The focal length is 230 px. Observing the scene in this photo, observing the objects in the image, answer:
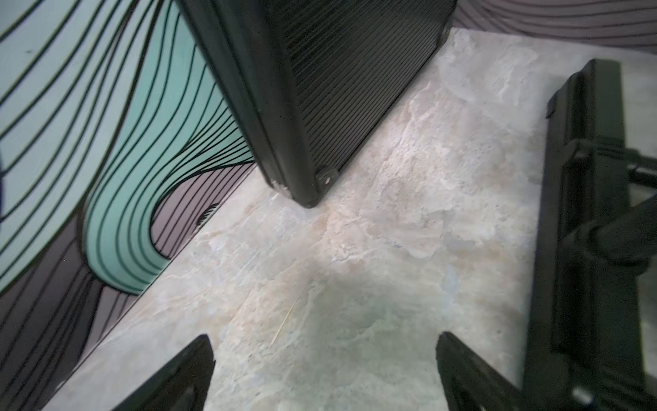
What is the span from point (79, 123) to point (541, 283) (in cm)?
34.2

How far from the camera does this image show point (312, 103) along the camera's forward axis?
0.141 meters

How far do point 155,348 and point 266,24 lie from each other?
0.223 metres

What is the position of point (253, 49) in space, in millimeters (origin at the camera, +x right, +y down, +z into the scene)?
(-31, -65, 99)

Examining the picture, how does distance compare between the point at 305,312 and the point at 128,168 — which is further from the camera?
the point at 128,168

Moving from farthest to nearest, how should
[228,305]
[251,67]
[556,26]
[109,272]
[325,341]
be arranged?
[556,26] > [109,272] > [228,305] > [325,341] > [251,67]

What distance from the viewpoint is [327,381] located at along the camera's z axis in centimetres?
15.5

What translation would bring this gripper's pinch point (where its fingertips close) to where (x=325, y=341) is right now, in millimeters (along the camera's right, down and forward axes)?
(1, 38, 71)

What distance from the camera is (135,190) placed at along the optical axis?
214mm

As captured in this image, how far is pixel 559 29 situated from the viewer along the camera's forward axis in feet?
1.036

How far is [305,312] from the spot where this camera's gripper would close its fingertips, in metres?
0.087

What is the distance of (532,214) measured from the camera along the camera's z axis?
0.191 metres

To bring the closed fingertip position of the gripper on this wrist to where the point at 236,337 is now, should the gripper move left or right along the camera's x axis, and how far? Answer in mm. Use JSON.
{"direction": "left", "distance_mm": 68}

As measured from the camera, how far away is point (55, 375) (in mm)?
194

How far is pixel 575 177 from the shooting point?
172mm

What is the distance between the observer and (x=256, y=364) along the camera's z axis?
0.166 meters

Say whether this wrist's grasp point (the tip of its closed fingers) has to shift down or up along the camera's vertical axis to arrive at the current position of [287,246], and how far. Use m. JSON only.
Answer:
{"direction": "up", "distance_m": 0.020}

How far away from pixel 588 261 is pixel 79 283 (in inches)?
14.82

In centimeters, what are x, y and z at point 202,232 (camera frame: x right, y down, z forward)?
(-12.1, 2.1, 23.0)

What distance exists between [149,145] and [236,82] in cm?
15.0

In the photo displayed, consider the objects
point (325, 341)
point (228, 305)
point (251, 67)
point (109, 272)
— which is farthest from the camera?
point (109, 272)

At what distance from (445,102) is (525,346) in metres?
0.235

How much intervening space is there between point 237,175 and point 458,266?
270 millimetres

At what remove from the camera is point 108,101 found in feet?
0.583

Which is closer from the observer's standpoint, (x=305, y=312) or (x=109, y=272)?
(x=305, y=312)

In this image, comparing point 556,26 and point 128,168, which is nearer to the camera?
point 128,168

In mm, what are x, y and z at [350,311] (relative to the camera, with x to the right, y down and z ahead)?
(20, 72, 174)
